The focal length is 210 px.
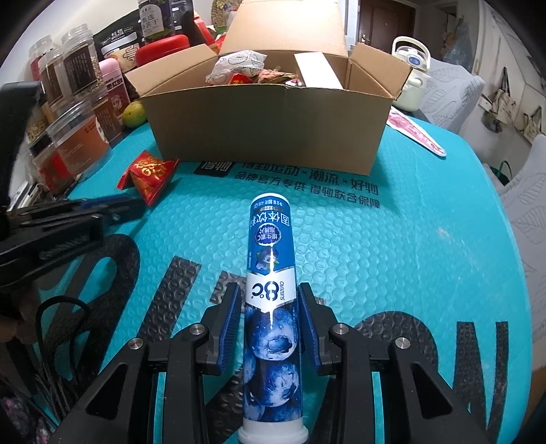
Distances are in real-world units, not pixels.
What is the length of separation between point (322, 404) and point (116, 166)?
0.338 m

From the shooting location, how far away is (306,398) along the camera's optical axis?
88mm

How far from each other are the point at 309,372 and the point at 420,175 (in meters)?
0.237

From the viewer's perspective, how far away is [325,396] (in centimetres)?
8.8

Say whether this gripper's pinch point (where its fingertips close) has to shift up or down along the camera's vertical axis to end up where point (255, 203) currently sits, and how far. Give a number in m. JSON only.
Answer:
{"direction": "up", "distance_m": 0.056}

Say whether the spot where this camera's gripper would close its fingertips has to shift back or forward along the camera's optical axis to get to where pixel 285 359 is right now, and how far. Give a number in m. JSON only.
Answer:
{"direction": "back", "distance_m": 0.049}

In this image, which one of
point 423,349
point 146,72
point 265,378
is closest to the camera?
point 265,378

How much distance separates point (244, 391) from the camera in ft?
0.249

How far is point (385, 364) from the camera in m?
0.061

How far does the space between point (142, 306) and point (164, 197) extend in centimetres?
10.3

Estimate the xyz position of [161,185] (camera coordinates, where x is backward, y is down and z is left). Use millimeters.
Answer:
(-168, -43, 96)

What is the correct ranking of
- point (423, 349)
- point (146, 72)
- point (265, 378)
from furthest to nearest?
point (146, 72) > point (423, 349) > point (265, 378)

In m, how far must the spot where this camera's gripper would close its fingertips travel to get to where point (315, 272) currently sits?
0.032

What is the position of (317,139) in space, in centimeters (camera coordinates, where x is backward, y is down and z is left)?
(-16.6, -8.1, -4.2)

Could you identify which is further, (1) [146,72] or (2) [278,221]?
(1) [146,72]

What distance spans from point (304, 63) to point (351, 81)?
12.4 centimetres

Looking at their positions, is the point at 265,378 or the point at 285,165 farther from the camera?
the point at 285,165

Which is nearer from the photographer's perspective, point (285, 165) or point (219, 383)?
point (219, 383)

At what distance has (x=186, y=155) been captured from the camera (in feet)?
0.671

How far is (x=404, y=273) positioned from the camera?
0.421 feet

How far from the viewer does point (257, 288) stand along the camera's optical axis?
100mm

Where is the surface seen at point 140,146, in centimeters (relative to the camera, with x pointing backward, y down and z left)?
(-25.0, -12.8, 18.9)

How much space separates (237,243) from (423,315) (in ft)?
0.473

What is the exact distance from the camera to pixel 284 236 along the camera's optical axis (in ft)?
0.392

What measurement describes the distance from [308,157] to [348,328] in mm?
156

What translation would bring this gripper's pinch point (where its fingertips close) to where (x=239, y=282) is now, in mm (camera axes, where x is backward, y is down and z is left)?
(-1, -5, 20)

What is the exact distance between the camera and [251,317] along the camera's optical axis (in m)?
0.094
